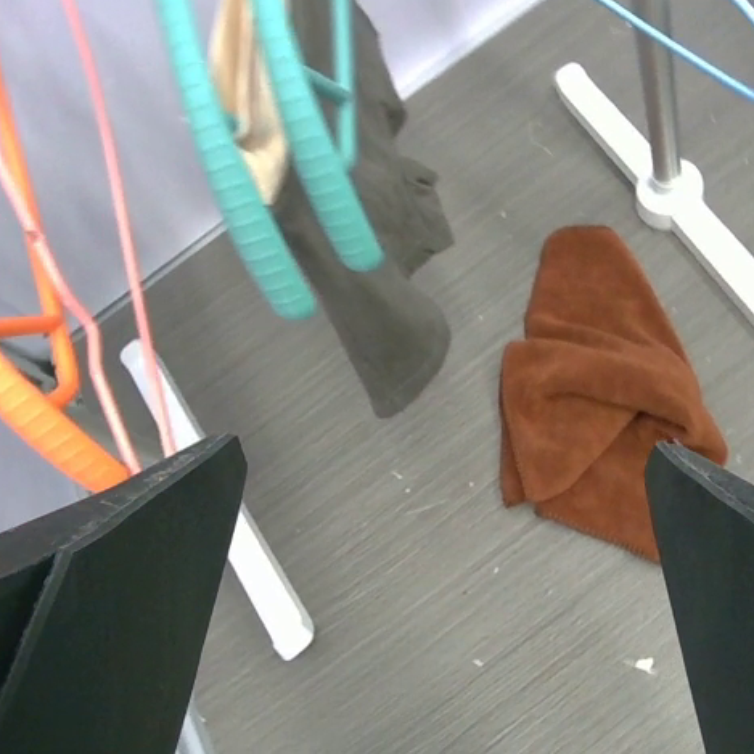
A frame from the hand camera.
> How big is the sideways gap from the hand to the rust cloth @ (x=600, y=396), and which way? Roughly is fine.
Measured left/right from the fingertips, the rust cloth @ (x=600, y=396) sits 0.11 m right.
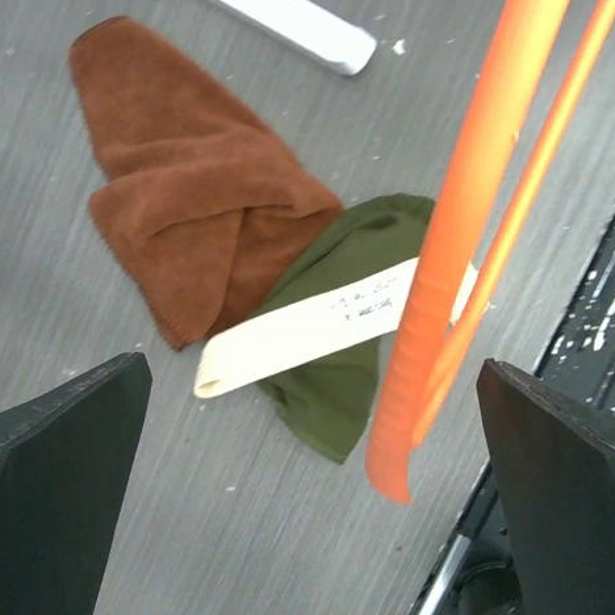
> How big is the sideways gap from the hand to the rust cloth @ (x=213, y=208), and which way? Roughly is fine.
Measured left/right from the fingertips, the rust cloth @ (x=213, y=208) sits 0.07 m left.
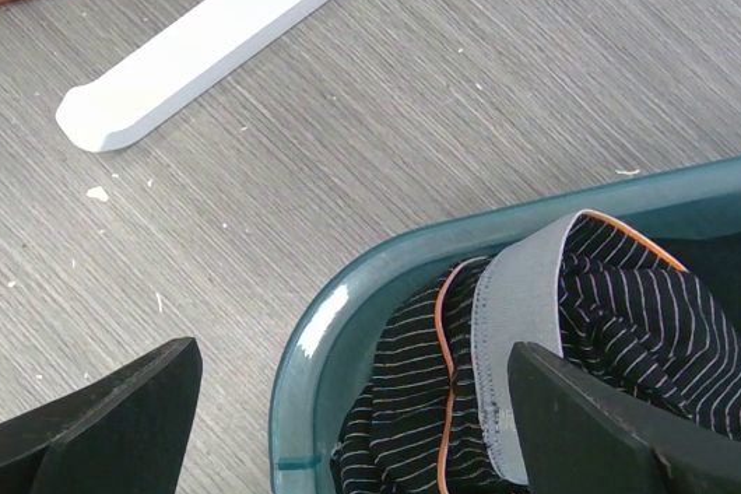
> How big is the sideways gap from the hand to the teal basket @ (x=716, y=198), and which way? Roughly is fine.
Measured left/right from the fingertips, the teal basket @ (x=716, y=198) sits 0.14 m right.
